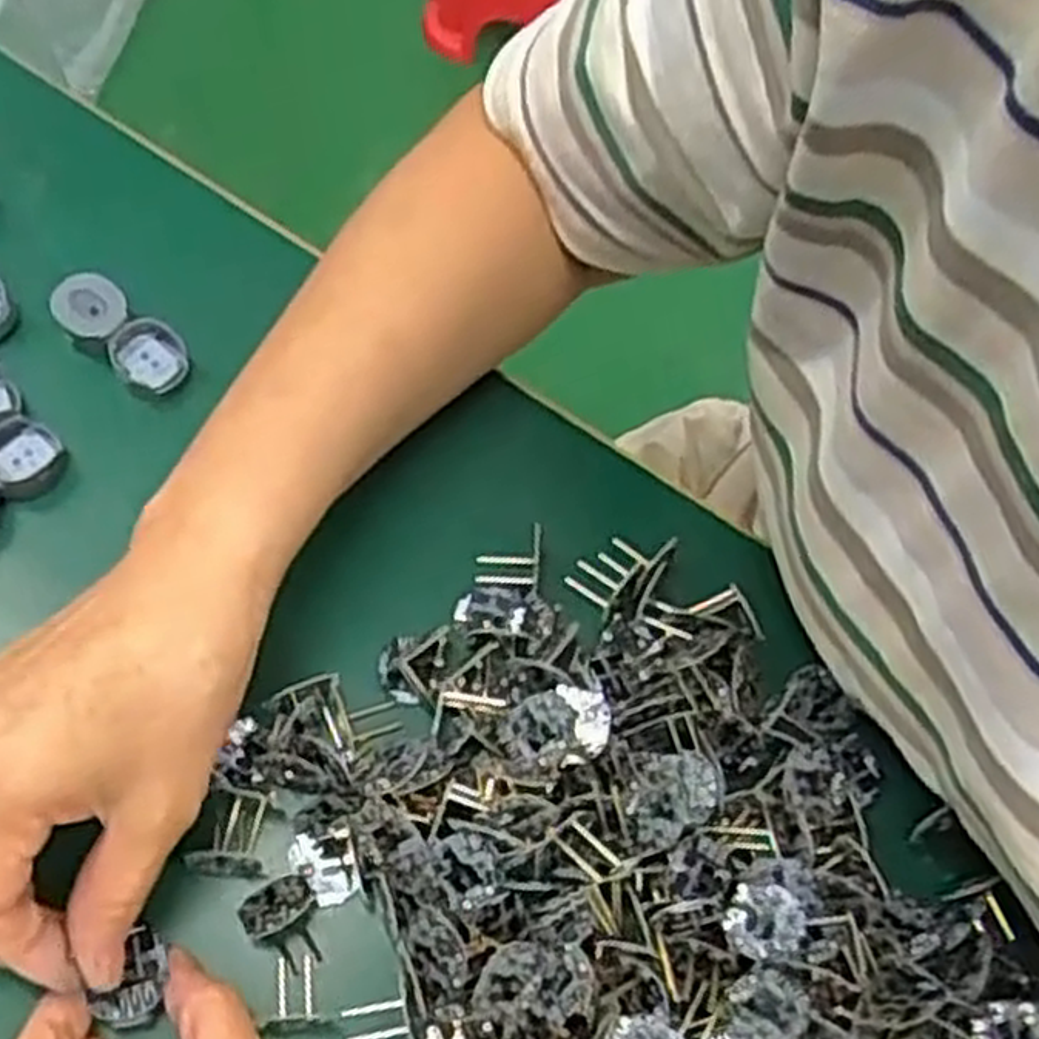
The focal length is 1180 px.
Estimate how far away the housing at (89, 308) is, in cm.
44.4
